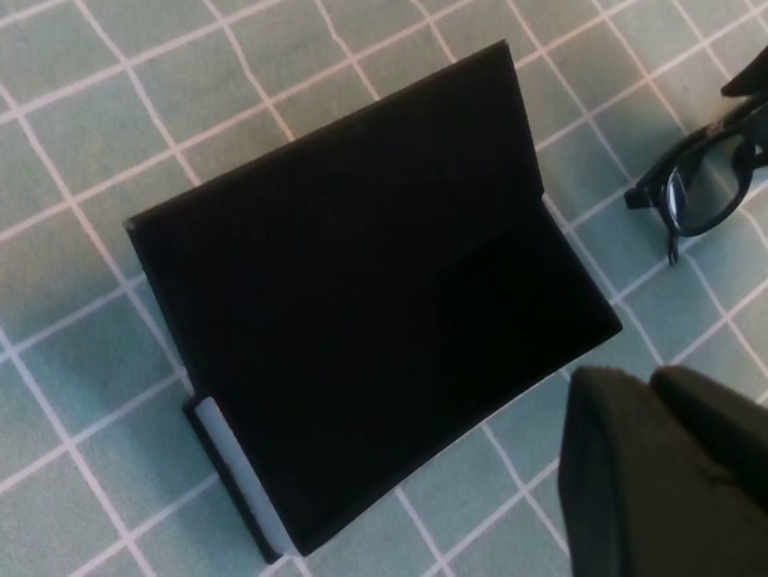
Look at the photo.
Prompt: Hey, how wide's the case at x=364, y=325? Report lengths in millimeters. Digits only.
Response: 167

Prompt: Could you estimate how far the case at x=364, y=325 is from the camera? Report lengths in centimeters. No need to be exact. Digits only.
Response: 32

